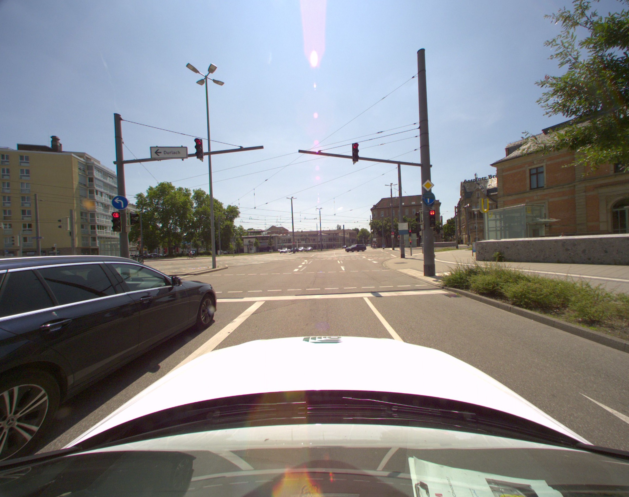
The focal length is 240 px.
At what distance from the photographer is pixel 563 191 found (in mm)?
24759

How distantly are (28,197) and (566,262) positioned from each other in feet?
265

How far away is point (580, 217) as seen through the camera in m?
23.2

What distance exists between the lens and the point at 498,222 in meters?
22.3

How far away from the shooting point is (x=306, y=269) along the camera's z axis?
16.8 metres

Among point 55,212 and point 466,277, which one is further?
point 55,212

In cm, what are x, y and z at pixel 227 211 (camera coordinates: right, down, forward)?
(-3107, -1197, 7986)

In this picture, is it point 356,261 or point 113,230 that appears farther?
point 113,230

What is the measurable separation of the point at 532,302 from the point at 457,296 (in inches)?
69.1

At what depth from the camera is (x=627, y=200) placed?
961 inches

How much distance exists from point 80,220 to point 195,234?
910 inches

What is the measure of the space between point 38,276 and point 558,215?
120ft

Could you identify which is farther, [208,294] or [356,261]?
[356,261]

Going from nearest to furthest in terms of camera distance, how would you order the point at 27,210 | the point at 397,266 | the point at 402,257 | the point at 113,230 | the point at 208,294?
the point at 208,294 < the point at 397,266 < the point at 402,257 < the point at 27,210 < the point at 113,230

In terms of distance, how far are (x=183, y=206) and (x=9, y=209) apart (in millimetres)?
30230

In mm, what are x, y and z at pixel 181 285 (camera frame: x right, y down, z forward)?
(-2173, 593, 3725)

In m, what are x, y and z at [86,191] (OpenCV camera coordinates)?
(-53.15, -12.56, 53.79)

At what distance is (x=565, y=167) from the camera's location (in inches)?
211

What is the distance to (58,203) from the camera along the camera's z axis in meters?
48.8

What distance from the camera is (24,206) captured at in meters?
47.5

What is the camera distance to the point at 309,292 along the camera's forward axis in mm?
7915

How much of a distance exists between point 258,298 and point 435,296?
17.7ft

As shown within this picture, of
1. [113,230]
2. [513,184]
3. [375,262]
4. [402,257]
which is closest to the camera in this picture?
[375,262]
